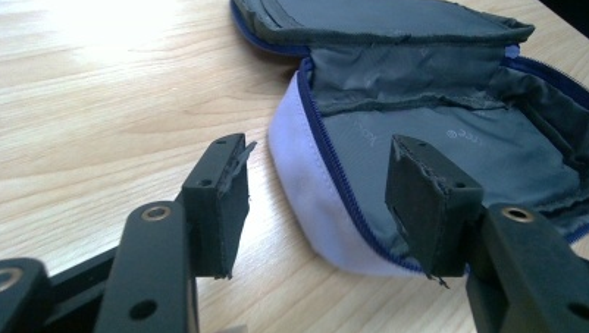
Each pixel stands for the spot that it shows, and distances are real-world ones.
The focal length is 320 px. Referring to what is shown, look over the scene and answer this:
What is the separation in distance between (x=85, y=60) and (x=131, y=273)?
16.8 cm

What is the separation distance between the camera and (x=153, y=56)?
192mm

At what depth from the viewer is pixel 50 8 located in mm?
190

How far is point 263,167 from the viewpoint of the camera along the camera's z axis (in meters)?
0.173

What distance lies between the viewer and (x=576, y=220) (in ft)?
0.565

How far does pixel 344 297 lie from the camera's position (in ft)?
0.488

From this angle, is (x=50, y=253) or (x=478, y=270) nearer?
(x=478, y=270)

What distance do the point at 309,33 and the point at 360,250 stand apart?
0.403ft

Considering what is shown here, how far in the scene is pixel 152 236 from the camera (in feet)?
0.219

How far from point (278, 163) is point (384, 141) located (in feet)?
0.234

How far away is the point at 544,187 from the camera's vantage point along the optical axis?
203 millimetres

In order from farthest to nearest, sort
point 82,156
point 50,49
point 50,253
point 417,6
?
point 417,6, point 50,49, point 82,156, point 50,253

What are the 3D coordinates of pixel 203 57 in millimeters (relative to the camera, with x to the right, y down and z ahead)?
(-57, -69, 201)

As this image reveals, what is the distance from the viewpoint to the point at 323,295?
0.482ft

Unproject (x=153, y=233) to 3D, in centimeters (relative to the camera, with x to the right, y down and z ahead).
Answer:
(-3.0, 1.4, 6.8)

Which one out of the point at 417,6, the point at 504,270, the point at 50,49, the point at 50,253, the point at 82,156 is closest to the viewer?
the point at 504,270

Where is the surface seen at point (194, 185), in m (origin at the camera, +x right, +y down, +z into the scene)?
(-0.024, 0.005, 0.078)

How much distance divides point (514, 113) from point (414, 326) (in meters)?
0.194

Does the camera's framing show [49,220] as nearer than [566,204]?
Yes

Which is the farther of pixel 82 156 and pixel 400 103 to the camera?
pixel 400 103

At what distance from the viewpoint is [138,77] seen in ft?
0.595

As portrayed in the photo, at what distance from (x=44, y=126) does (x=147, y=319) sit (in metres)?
0.149

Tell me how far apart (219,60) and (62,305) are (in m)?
0.171
